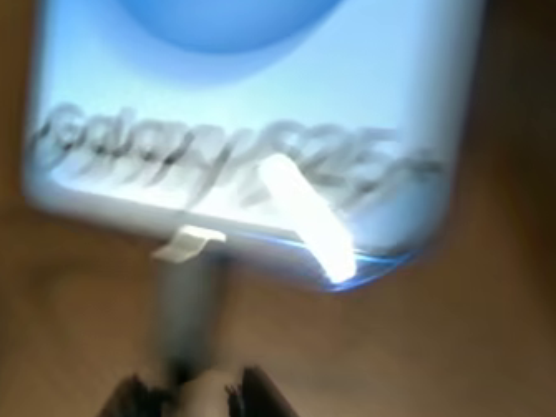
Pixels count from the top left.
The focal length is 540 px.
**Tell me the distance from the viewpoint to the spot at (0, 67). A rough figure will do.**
16 in

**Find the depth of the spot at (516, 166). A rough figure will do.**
11 in

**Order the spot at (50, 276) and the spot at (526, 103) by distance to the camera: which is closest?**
the spot at (526, 103)

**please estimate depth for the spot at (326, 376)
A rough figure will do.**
11 in

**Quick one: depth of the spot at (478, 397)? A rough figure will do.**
10 in

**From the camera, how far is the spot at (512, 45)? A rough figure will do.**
11 in

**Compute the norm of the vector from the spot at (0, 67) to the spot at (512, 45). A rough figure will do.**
14 in

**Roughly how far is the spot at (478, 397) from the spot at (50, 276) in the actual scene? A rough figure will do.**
10 in

